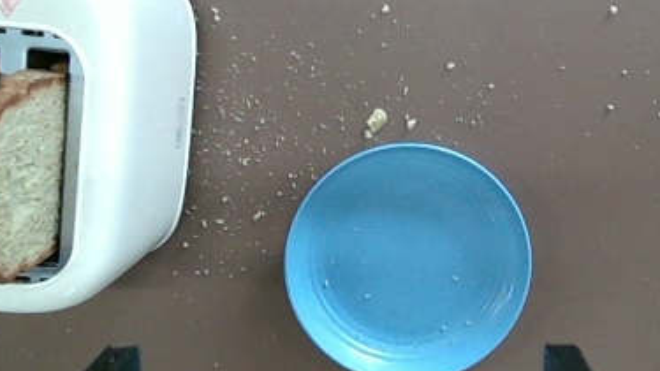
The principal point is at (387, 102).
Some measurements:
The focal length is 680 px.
What would the camera-frame (x right, y down, z forward) coordinates of the toaster be, in inches, if you shifted the origin to the gripper's fingertips? -> (-7.6, -4.6, 8.8)
where's the bread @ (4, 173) relative to the fingertips? xyz in inches, axes x right, y down, z forward -> (-7.3, -1.0, 7.1)
